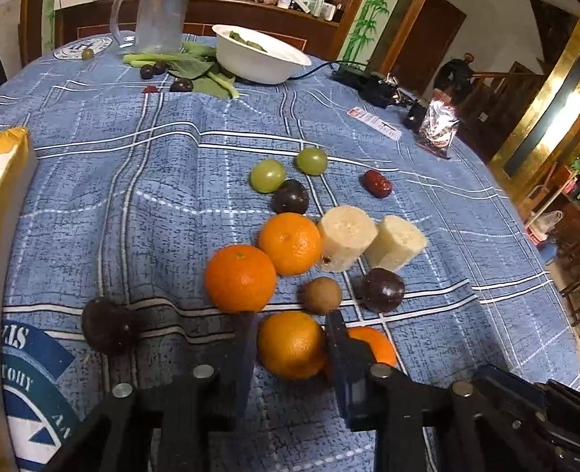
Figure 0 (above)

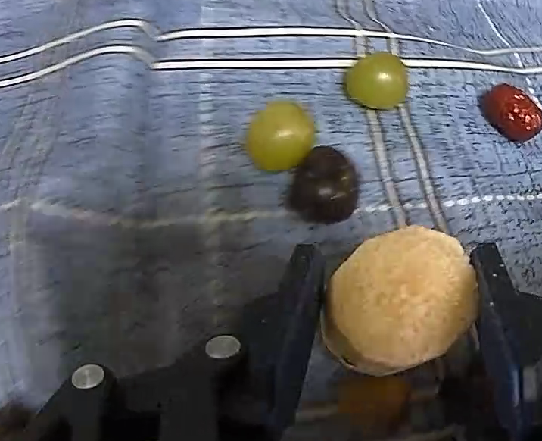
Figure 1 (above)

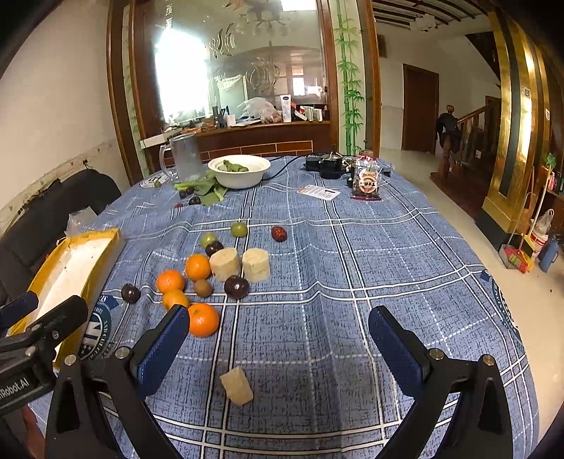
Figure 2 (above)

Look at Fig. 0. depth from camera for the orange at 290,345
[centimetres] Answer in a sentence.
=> Looking through the camera, the orange at 290,345 is about 10.7cm away.
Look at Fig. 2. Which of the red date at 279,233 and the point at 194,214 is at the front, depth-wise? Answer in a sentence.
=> Between the red date at 279,233 and the point at 194,214, the one closer to the camera is the red date at 279,233.
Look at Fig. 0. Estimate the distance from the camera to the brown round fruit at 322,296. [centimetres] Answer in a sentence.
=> The distance between the lens and the brown round fruit at 322,296 is 13.8cm.
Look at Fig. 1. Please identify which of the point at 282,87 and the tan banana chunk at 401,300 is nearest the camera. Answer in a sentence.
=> Measured from the camera, the closer of the point at 282,87 and the tan banana chunk at 401,300 is the tan banana chunk at 401,300.
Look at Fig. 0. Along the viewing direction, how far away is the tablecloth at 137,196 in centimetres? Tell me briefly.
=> Measured from the camera, the tablecloth at 137,196 is 14.6cm away.
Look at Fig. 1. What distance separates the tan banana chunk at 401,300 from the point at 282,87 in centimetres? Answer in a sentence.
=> The real-world distance between the tan banana chunk at 401,300 and the point at 282,87 is approximately 11.4cm.
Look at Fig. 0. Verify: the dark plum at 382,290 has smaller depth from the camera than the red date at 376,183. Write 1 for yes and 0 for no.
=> 1
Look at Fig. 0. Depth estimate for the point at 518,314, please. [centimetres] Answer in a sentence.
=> The distance from the camera to the point at 518,314 is 20.3cm.
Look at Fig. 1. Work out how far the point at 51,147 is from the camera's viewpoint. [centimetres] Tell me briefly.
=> The point at 51,147 is at a depth of 16.3cm.
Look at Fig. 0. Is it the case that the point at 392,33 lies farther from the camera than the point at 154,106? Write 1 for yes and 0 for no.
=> 1
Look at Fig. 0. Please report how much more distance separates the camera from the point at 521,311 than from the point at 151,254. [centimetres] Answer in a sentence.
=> The distance from the camera to the point at 521,311 exceeds that to the point at 151,254 by 7.6cm.
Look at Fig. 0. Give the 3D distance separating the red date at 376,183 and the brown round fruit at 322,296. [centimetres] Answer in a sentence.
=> Taking depth into account, the red date at 376,183 and the brown round fruit at 322,296 are 13.9cm apart.
